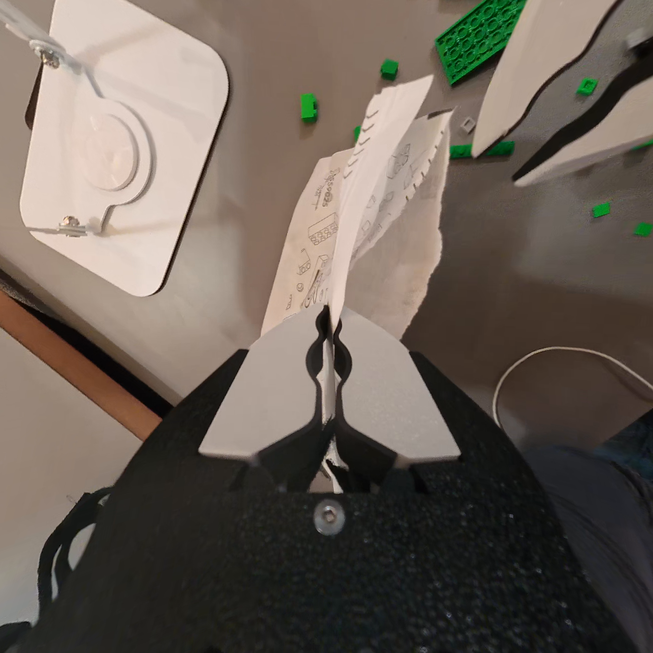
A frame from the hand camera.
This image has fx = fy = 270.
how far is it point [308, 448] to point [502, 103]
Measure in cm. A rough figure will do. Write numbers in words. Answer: fifteen centimetres
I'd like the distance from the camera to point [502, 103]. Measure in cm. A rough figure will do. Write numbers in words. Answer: eleven centimetres
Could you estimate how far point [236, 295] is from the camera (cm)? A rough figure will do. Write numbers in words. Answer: twenty-seven centimetres
